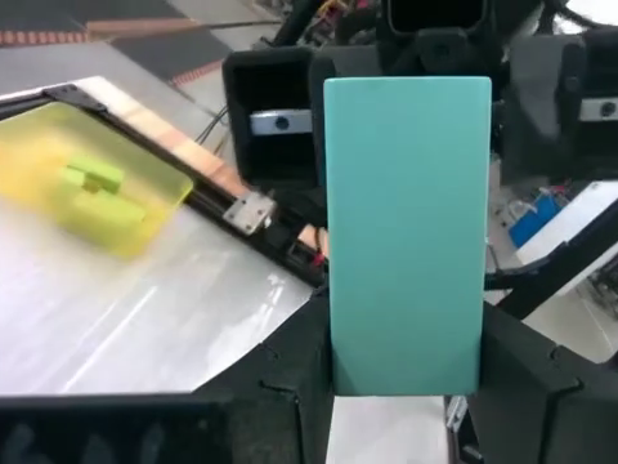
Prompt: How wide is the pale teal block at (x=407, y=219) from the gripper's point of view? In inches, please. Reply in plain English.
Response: For the pale teal block at (x=407, y=219), the width is 1.2 inches.

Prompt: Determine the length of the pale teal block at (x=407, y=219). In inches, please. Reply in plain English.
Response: The physical length of the pale teal block at (x=407, y=219) comes to roughly 2.4 inches.

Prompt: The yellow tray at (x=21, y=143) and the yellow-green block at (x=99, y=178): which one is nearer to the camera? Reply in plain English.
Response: Comparing the yellow tray at (x=21, y=143) with the yellow-green block at (x=99, y=178), the nearer to the camera is the yellow tray.

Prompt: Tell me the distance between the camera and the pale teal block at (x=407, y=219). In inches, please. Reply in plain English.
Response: The pale teal block at (x=407, y=219) sits 3.0 inches from the camera.

